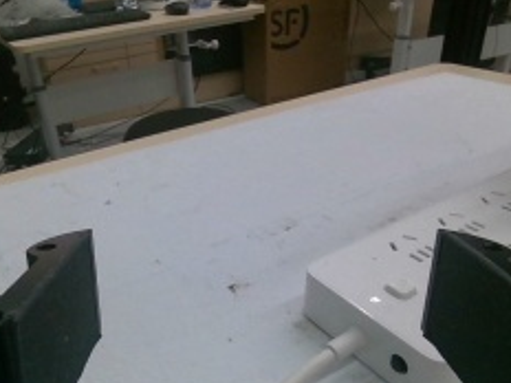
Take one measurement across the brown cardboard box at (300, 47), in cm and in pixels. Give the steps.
True size ≈ 57.5 cm
Endpoints: (245, 47), (344, 47)
Size in pixels = 344 − 245 = 99 px
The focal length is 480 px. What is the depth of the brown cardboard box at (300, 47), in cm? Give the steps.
Distance = focal length × true size / size in pixels = 480 × 57.5 / 99 = 278.8 cm
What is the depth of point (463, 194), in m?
0.30
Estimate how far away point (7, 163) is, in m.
2.15
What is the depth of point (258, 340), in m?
0.25
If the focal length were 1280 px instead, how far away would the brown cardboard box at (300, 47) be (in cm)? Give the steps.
Distance = focal length × true size / size in pixels = 1280 × 57.5 / 99 = 743.4 cm
